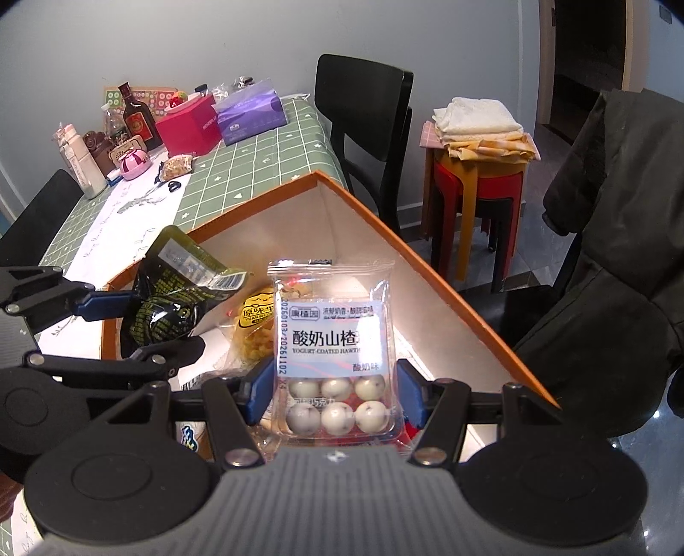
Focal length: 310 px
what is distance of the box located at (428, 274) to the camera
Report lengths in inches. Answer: 6.7 inches
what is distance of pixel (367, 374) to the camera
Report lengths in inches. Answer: 5.3 inches
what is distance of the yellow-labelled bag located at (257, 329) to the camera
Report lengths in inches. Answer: 9.9 inches
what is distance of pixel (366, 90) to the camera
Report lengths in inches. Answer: 20.6 inches
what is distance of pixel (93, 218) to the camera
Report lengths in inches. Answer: 24.5 inches
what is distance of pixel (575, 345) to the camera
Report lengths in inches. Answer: 14.2 inches
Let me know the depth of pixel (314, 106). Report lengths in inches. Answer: 31.9 inches
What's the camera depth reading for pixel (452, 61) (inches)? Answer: 32.1 inches
